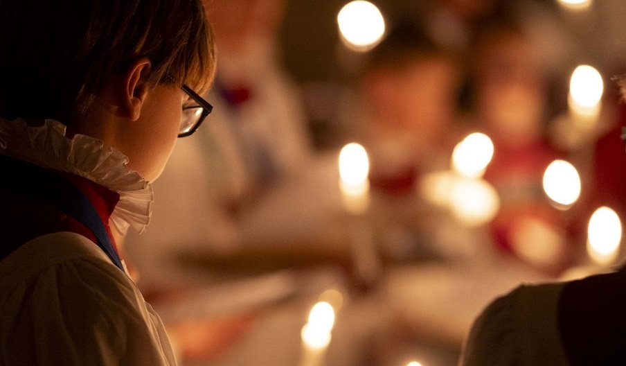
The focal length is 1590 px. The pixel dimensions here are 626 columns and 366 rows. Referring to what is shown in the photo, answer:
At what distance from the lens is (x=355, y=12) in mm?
5125

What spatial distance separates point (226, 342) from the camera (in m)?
5.08

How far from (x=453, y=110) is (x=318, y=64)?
0.85m

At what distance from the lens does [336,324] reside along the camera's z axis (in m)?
5.22

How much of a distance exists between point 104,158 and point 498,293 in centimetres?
352

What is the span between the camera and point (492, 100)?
5.92m

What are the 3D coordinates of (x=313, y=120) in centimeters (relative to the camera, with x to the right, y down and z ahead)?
(0, -26, 650)

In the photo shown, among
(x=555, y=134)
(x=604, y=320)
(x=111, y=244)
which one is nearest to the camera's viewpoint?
(x=604, y=320)

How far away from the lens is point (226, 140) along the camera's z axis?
5.54 m

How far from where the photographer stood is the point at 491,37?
239 inches

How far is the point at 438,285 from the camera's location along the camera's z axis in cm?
521

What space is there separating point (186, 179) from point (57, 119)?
12.2 ft

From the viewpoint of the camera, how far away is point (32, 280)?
1.48m

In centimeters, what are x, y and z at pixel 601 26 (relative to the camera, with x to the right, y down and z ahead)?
(106, -57, 584)

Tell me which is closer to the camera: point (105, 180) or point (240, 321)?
point (105, 180)

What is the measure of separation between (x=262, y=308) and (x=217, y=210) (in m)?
0.57

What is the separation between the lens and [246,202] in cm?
579

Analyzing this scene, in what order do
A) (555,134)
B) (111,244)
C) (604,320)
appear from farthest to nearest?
(555,134) → (111,244) → (604,320)

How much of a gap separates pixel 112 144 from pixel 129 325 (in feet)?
1.01

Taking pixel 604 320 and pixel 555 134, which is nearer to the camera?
pixel 604 320

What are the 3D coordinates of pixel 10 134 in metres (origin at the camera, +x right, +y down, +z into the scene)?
(-0.31, -0.05, 1.64)

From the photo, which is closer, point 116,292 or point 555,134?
point 116,292

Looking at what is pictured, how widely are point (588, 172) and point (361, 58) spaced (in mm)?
1618
